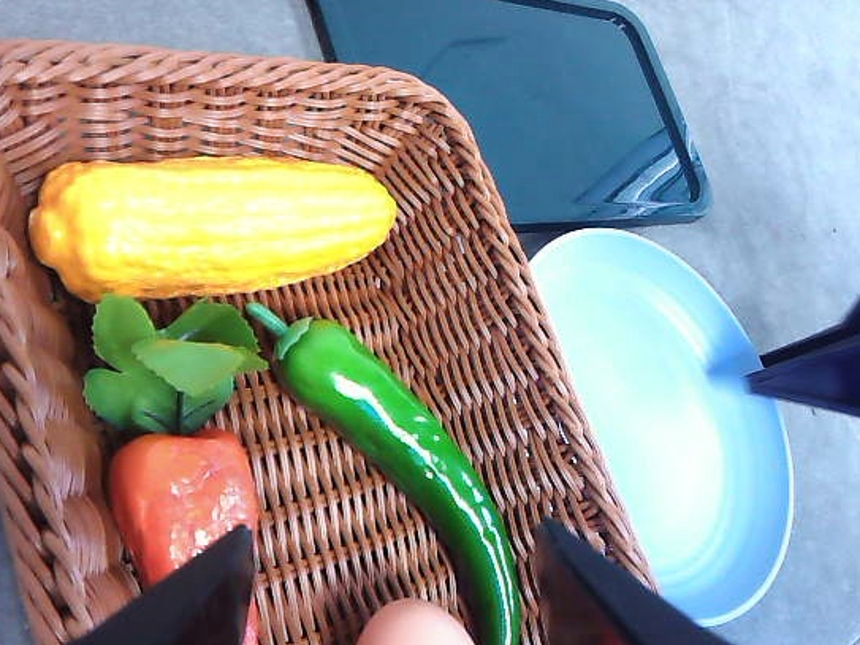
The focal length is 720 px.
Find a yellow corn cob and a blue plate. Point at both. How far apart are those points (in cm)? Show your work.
Yellow corn cob: pixel (209, 224), depth ≈ 22.7 cm
Blue plate: pixel (670, 416), depth ≈ 40.1 cm
Difference in the image plane ≈ 22.1 cm
Depth difference = 40.1 − 22.7 = 17.4 cm
Total distance = √(difference in the image plane² + depth difference²) = √(22.1² + 17.4²) = 28.1 cm
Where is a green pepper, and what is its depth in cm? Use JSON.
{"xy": [401, 447], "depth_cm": 26.1}
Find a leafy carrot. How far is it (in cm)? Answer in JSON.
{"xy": [178, 511], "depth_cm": 20.4}
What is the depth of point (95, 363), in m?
0.223
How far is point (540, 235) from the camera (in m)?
0.400
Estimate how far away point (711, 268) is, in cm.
47.2
